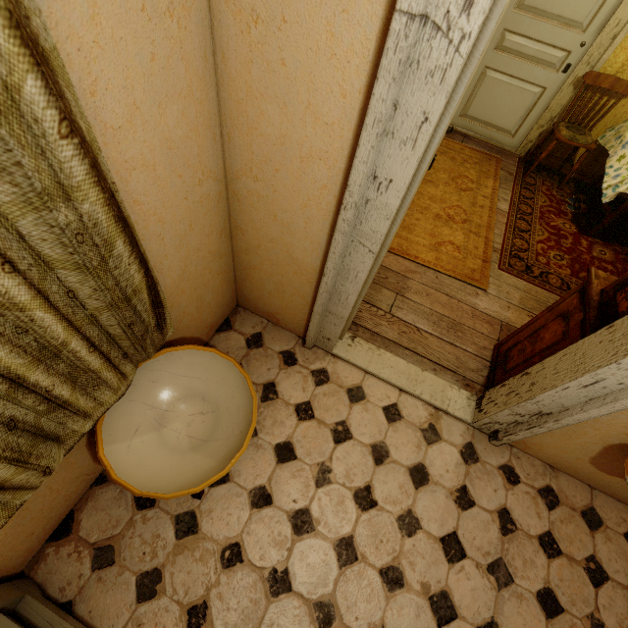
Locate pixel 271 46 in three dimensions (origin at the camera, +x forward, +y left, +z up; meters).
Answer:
(1.03, 0.14, 0.88)

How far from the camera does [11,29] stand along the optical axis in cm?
51

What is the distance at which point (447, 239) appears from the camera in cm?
326

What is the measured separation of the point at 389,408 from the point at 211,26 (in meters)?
2.18

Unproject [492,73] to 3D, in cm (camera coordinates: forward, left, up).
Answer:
(407, -231, 313)

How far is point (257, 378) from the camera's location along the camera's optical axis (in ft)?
7.15

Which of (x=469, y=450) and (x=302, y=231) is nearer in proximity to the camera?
(x=302, y=231)

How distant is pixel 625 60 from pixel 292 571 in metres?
5.77

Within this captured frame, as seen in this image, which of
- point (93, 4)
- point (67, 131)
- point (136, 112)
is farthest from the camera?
point (136, 112)

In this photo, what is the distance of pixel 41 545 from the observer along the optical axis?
155 cm

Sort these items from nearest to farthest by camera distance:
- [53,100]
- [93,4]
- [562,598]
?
[53,100]
[93,4]
[562,598]

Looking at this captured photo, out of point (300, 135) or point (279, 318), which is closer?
point (300, 135)

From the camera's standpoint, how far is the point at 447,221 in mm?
3430

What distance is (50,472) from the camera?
1.10 metres

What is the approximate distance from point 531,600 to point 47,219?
109 inches

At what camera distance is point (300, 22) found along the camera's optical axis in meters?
0.95

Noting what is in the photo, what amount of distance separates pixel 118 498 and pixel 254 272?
1.48 metres

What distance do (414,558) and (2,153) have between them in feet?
7.73

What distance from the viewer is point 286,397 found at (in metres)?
2.14

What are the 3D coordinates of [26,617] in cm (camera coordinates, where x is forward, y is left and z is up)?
(133, 122, -129)

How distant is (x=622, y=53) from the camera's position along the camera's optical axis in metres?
3.45

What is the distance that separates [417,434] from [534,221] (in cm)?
310
